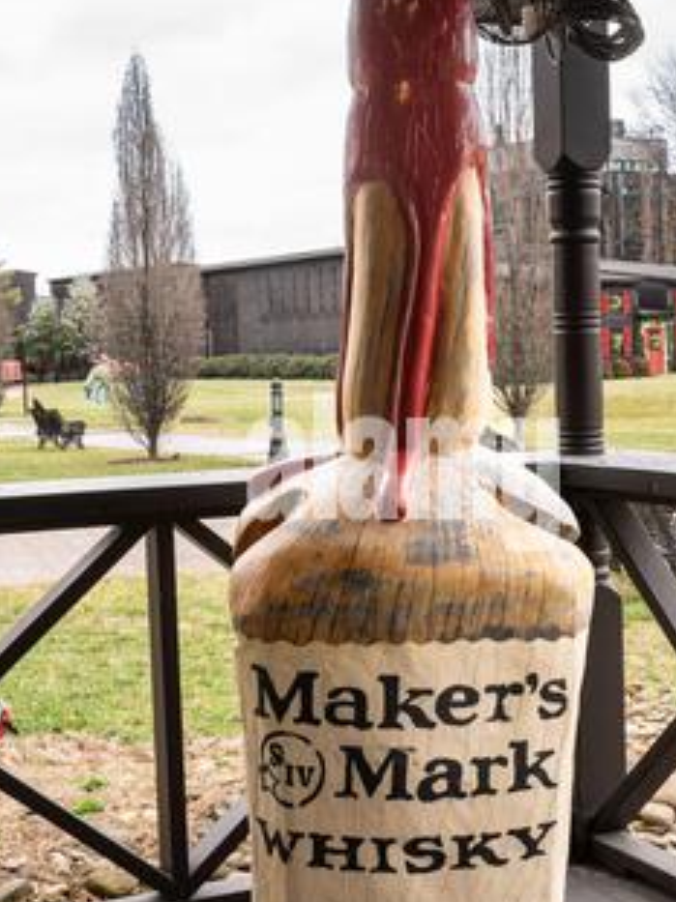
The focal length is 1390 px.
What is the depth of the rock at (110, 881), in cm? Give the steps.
Edge pixels: (84, 883), (137, 883)
Actual size ≈ 15.8 cm
Apparent size = 137 - 84 = 53 px
Depth = focal length × actual size / apparent size = 1390 × 15.8 / 53 = 414.4 cm
